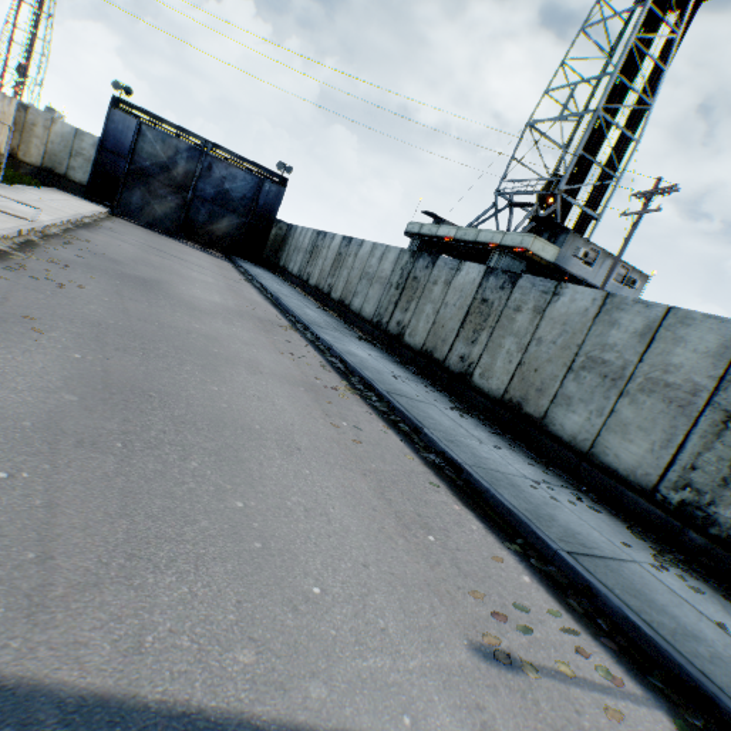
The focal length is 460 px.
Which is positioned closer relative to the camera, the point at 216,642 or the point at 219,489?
the point at 216,642

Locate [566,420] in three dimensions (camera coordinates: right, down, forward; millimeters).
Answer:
(3823, 1049, 9060)

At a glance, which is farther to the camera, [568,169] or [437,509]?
[568,169]

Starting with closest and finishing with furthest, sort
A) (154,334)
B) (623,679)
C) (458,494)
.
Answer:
1. (623,679)
2. (458,494)
3. (154,334)

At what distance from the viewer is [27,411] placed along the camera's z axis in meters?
3.73

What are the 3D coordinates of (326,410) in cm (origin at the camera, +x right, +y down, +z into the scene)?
(-65, 71, 725)

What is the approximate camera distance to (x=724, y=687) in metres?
3.98

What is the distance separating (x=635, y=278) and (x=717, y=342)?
22459 mm

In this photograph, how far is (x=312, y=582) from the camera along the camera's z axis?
10.8 ft

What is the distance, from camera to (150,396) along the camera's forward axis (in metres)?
5.04

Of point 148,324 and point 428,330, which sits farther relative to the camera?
point 428,330

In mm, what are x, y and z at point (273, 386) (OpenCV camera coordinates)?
(-1511, 334, 7311)

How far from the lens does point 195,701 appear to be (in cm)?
212

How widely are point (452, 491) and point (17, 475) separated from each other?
4889mm

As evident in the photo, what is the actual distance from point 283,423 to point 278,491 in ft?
5.82

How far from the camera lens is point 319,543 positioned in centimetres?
376

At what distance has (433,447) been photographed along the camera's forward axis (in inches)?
294

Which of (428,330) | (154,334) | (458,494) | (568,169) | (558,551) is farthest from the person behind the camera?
(568,169)

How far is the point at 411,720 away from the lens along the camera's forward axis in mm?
2573

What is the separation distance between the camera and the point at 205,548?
3129 millimetres

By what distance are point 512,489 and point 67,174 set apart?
29881 mm

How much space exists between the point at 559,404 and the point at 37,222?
1372 centimetres

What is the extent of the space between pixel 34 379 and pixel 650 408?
8715mm
